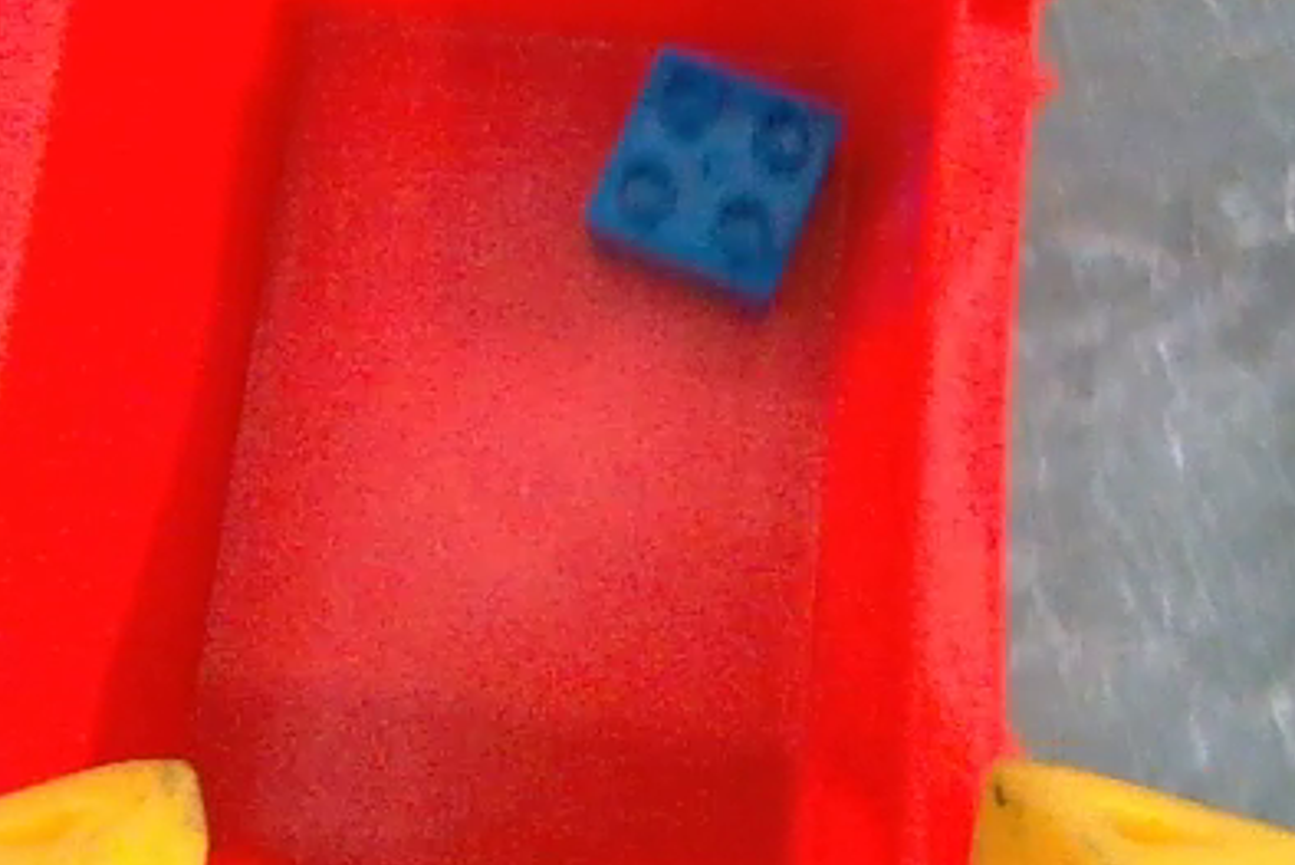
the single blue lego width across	3.2 cm
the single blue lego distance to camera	20.0 cm
